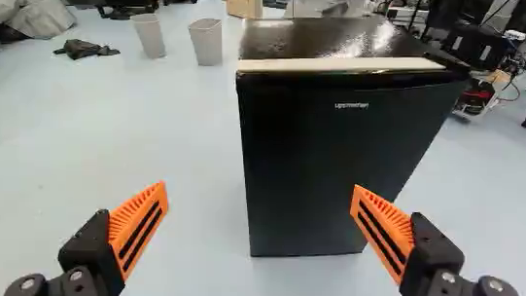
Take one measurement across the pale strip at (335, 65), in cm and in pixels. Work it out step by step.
Real size: about 42.4 cm
Endpoints: (237, 66), (438, 64)
Apparent size = sqrt((438 - 237)^2 + (66 - 64)^2) = 201 px
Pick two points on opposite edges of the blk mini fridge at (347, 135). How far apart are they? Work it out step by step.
Real size: about 46.5 cm
Endpoints: (241, 139), (436, 133)
Apparent size = sqrt((436 - 241)^2 + (139 - 133)^2) = 195 px
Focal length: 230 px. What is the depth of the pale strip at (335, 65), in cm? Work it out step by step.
Depth = focal length * real size / apparent size = 230 * 42.4 / 201 = 48.5 cm
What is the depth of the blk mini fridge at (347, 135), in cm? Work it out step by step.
Depth = focal length * real size / apparent size = 230 * 46.5 / 195 = 54.8 cm
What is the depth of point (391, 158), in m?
0.596
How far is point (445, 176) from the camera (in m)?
1.280
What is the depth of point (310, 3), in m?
3.984
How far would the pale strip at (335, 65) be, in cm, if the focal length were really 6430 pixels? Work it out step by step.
Depth = focal length * real size / apparent size = 6430 * 42.4 / 201 = 1356.4 cm
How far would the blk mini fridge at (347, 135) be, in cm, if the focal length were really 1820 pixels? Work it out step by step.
Depth = focal length * real size / apparent size = 1820 * 46.5 / 195 = 434.0 cm
